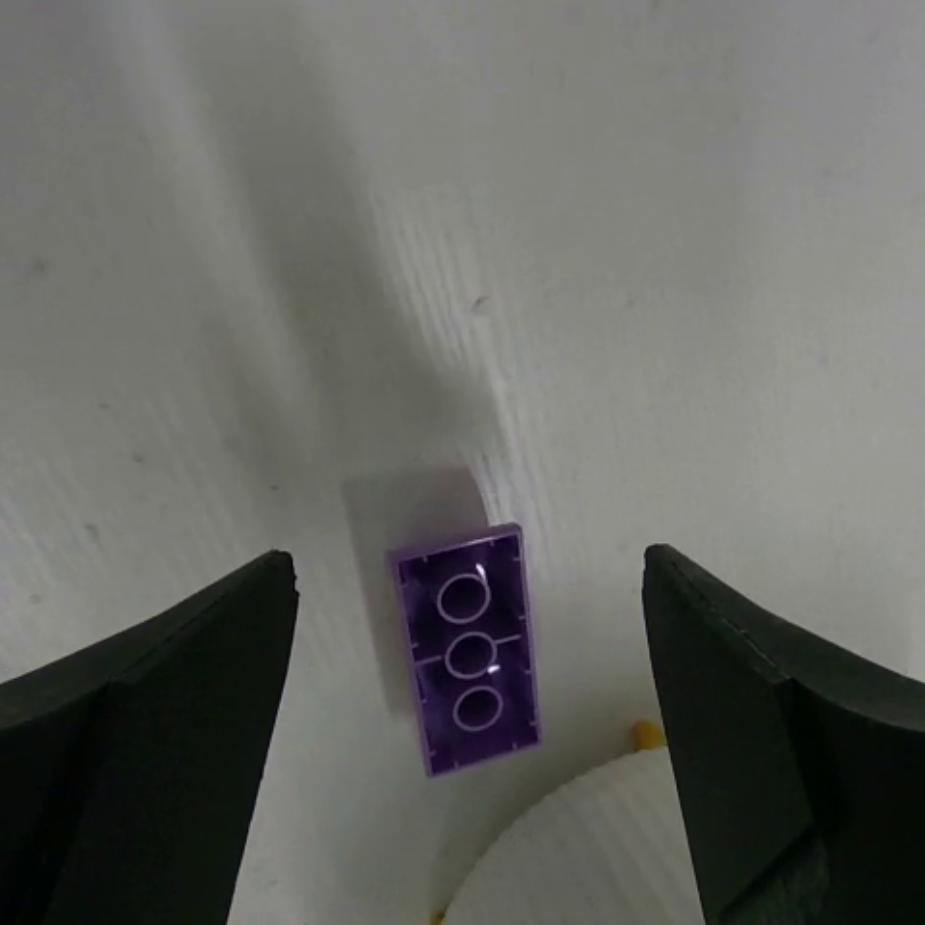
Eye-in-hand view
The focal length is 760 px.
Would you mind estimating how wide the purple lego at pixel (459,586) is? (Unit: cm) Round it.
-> 3 cm
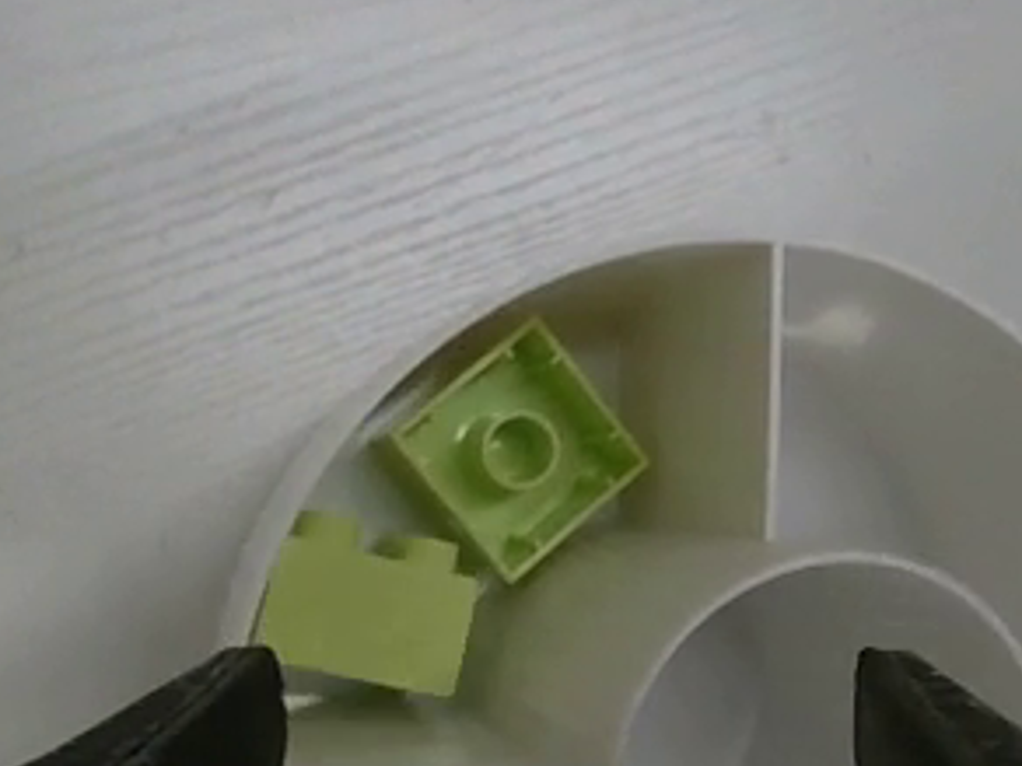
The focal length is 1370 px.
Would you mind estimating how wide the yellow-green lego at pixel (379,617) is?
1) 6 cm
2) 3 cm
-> 2) 3 cm
